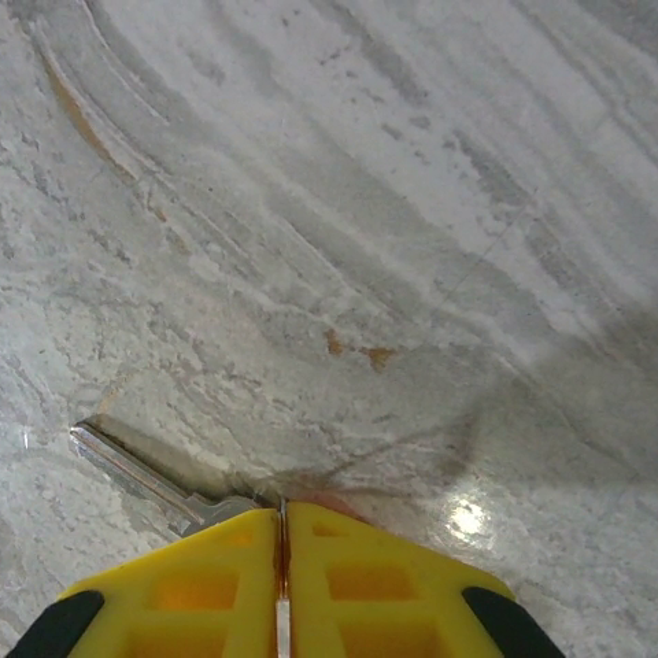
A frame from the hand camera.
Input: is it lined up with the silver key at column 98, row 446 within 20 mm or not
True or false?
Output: false
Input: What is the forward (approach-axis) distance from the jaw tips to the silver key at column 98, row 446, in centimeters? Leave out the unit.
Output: 2.0
